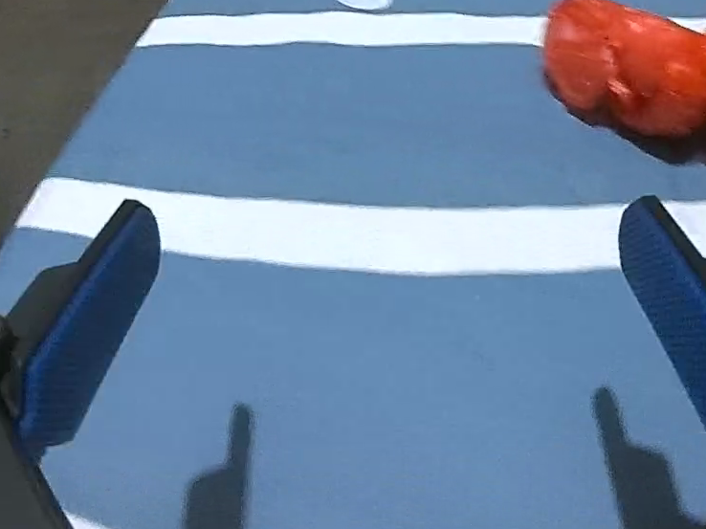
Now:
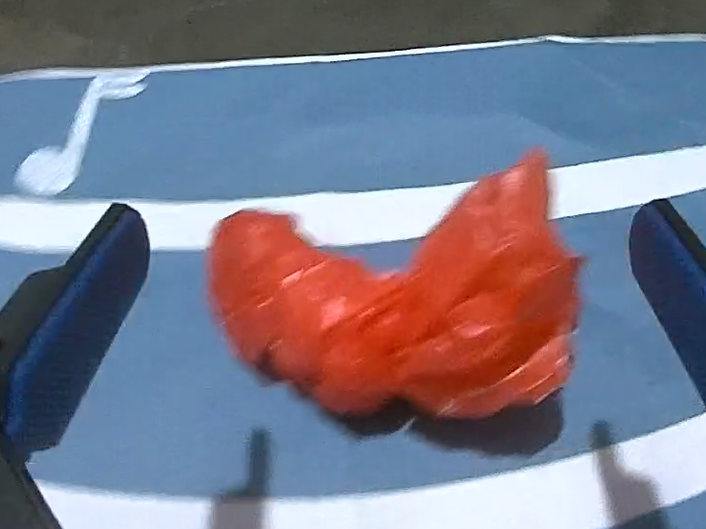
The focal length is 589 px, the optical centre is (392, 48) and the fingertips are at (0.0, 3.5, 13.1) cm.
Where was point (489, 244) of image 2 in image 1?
out of view
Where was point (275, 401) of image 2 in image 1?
[605, 137]
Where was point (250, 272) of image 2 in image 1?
[593, 25]
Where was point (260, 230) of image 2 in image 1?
[593, 2]
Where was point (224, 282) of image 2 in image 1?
[568, 41]
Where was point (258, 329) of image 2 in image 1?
[601, 69]
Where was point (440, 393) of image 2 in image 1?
out of view
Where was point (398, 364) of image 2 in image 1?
out of view
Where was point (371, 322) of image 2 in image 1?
[694, 45]
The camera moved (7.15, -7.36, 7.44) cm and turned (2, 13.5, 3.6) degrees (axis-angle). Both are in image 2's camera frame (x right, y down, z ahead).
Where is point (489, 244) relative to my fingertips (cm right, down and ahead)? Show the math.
In image 1: out of view, so can't triangulate
Estimated depth ≈ 13.8 cm
Right of the camera ≈ 2.4 cm
Down from the camera ≈ 4.8 cm
From the fingertips = (right, down, depth) - fingertips = (2.4, 4.8, 13.8) - (0.0, 3.5, 13.1) = (2.4, 1.3, 0.7) cm
Between the fingers? maybe
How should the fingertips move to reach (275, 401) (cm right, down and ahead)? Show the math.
In image 1: (605, 137)
Lens distortion: too large to triangulate
Estimated depth ≈ 16.3 cm
Right of the camera ≈ -3.8 cm
Down from the camera ≈ 11.4 cm
From the fingertips = (right, down, depth) - fingertips = (-3.8, 11.4, 16.3) - (0.0, 3.5, 13.1) = (-3.8, 7.9, 3.2) cm
Between the fingers? no
